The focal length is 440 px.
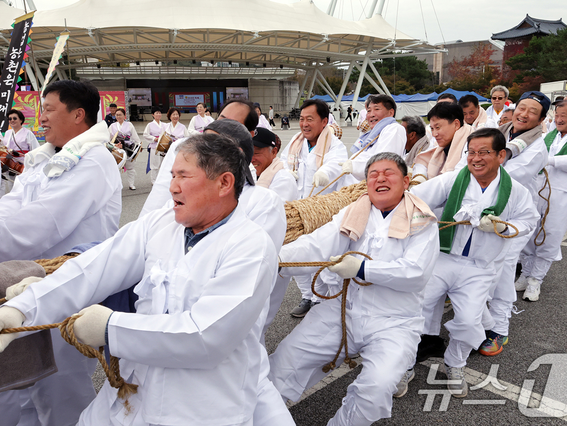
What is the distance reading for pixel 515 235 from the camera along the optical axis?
10.2 ft

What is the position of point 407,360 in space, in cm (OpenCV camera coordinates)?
(69, 82, 246)

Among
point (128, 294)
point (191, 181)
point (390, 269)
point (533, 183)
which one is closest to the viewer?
point (191, 181)

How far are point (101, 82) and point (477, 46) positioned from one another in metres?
48.5

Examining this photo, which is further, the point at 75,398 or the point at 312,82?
the point at 312,82

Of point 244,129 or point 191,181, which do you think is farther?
point 244,129

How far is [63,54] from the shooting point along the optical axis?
35428 millimetres

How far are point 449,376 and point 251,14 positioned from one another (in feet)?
112

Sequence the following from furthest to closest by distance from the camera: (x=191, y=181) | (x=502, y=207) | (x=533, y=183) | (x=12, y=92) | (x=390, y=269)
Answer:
(x=12, y=92)
(x=533, y=183)
(x=502, y=207)
(x=390, y=269)
(x=191, y=181)

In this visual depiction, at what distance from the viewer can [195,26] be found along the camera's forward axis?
30101 millimetres

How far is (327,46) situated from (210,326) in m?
39.1

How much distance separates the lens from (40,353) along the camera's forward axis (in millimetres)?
1936

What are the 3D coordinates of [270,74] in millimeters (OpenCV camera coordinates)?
(-1352, -14710, 47177)

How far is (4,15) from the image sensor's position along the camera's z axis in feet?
103

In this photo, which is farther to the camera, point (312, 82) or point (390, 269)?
point (312, 82)

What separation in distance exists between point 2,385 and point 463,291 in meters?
2.81

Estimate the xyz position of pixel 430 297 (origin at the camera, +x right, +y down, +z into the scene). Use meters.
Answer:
(1.07, 0.61, 3.21)

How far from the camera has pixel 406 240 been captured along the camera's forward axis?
8.96ft

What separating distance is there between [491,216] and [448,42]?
7508 cm

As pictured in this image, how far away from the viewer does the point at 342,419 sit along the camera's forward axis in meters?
2.39

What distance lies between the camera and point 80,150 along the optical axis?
2.54m

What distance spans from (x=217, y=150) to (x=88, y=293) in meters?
0.76

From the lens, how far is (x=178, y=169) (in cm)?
171
